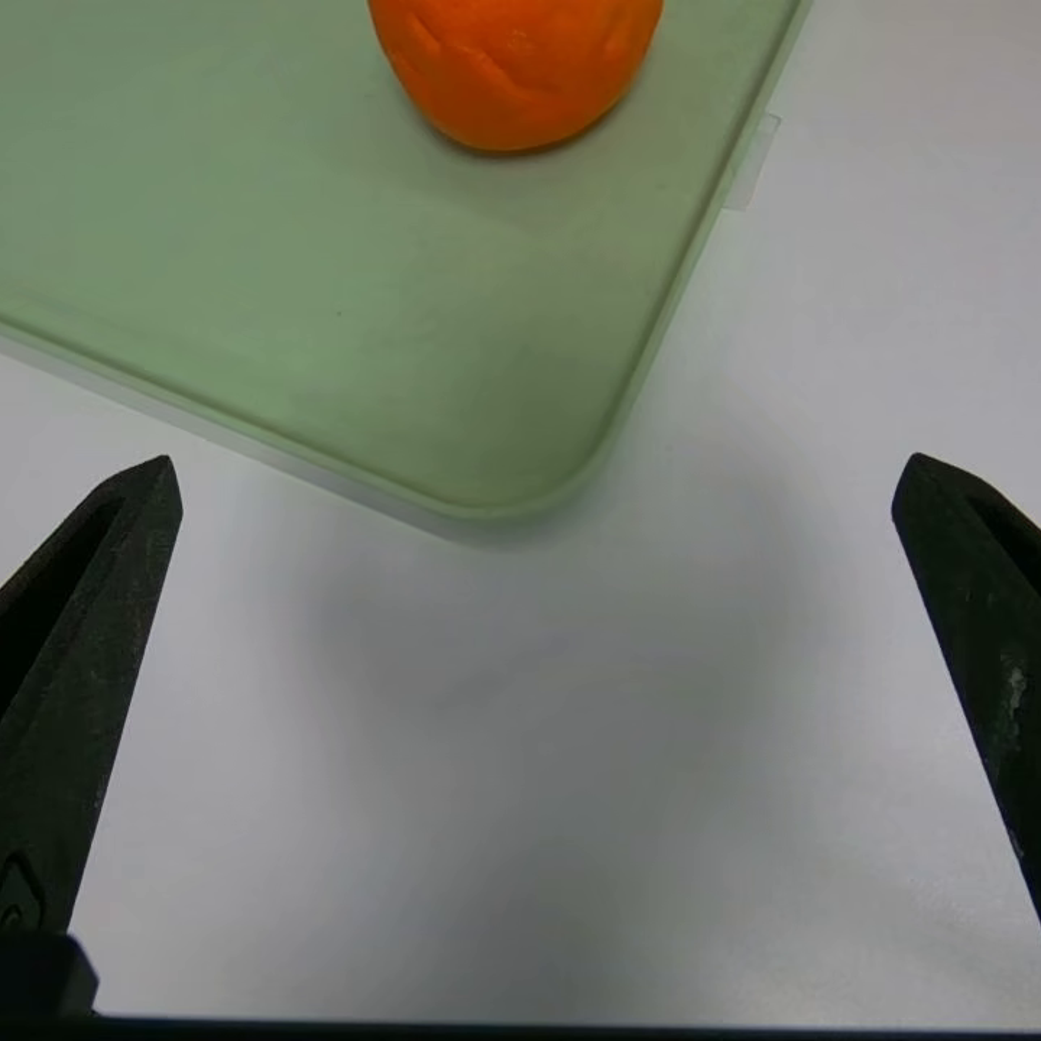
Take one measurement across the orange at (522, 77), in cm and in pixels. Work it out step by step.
Physical span ≈ 5.9 cm
Edge pixels: (396, 77), (633, 77)
Span in the image = 633 - 396 = 237 px
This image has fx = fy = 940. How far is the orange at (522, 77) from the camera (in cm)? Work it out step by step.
Depth = focal length × physical span / span in the image = 940 × 5.9 / 237 = 23.4 cm
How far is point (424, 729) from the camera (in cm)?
22.9
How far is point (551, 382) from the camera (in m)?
0.245
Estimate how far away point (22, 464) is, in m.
0.272
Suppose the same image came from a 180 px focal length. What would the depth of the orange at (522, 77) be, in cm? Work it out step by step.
Depth = focal length × physical span / span in the image = 180 × 5.9 / 237 = 4.5 cm
